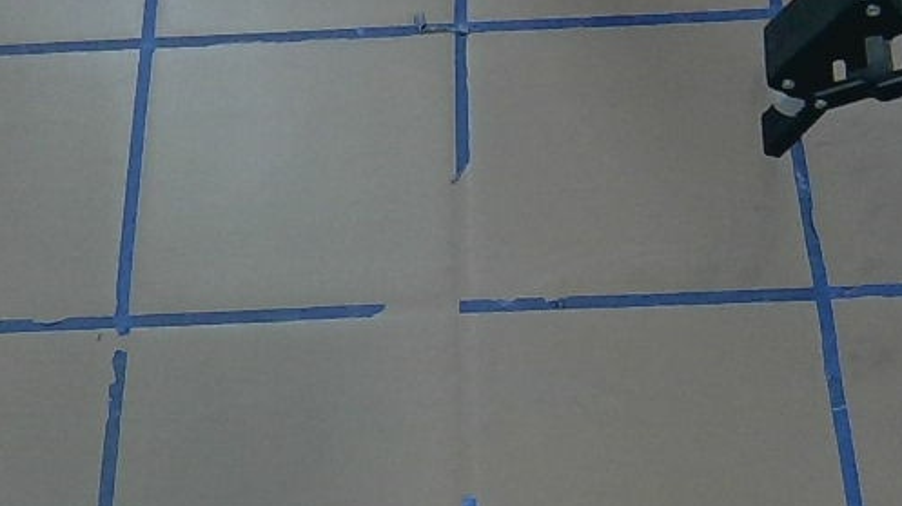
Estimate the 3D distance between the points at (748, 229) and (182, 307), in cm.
40.4
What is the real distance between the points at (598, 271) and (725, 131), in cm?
14.9
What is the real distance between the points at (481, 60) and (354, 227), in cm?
17.1
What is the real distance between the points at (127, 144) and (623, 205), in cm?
37.3
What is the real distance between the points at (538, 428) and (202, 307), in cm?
25.4
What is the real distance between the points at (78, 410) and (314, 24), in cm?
35.2
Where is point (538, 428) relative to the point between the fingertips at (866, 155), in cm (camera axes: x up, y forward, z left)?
-14.2, 29.4, 11.8
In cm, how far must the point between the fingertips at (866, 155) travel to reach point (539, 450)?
34.9
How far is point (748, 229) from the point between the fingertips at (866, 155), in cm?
35.0
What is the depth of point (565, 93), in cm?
95.0
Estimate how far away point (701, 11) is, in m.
0.979
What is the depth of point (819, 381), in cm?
84.8
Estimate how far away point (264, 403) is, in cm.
86.4
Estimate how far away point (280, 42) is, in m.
0.987
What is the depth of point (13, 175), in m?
0.950
